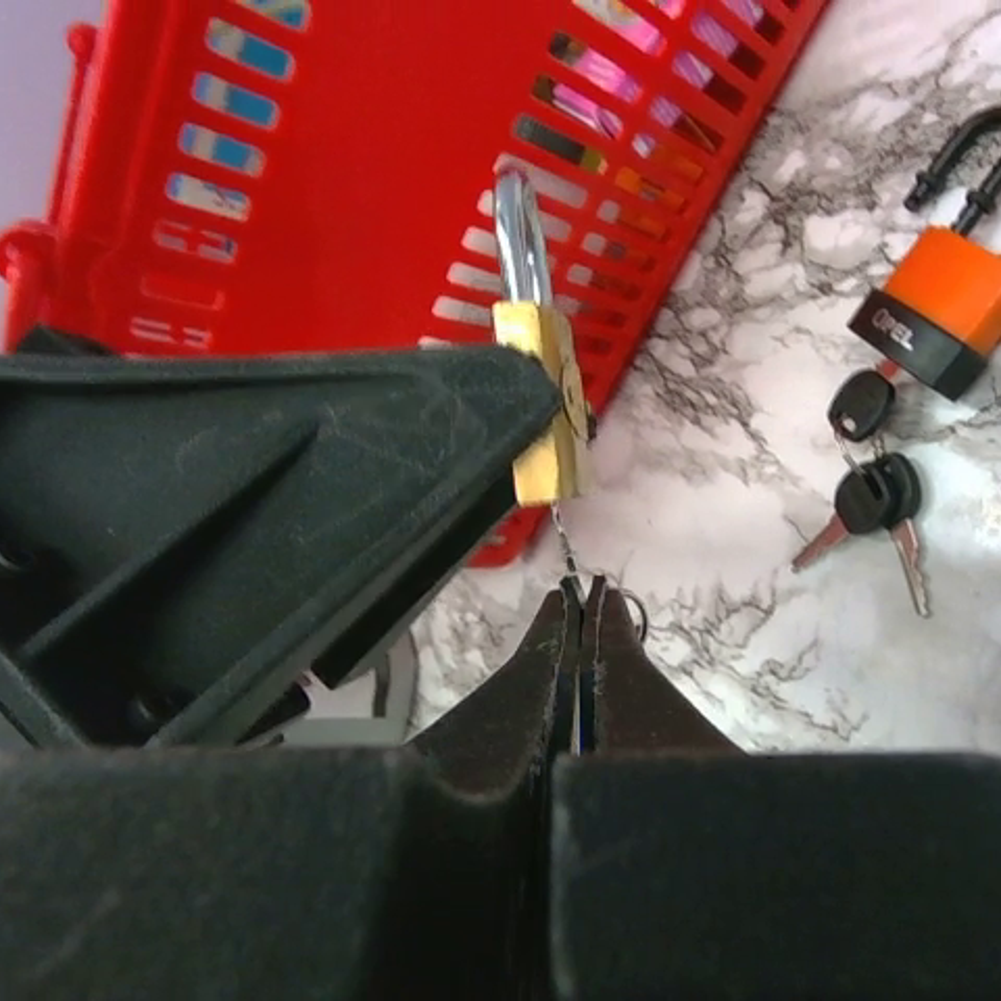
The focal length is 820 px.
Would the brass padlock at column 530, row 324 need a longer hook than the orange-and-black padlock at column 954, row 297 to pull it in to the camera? no
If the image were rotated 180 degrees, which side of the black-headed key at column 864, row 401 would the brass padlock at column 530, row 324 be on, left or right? right
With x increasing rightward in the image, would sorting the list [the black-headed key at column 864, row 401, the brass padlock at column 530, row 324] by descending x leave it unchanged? yes
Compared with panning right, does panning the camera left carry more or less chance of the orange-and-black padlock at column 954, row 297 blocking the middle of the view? less
